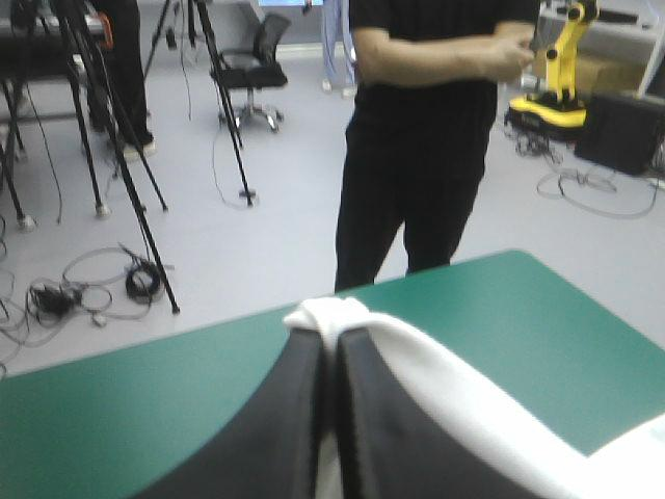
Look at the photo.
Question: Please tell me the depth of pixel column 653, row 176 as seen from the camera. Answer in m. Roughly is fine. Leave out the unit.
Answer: 3.5

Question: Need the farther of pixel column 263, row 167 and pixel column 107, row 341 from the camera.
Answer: pixel column 263, row 167

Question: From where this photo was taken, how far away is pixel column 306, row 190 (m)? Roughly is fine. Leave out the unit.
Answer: 3.0

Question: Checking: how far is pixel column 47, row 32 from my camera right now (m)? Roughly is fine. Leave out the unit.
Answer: 2.1

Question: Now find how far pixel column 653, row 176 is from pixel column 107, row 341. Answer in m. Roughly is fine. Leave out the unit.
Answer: 3.5

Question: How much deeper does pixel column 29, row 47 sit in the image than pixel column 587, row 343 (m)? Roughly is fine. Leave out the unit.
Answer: 1.2

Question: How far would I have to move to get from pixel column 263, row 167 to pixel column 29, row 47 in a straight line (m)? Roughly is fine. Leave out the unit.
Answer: 1.5

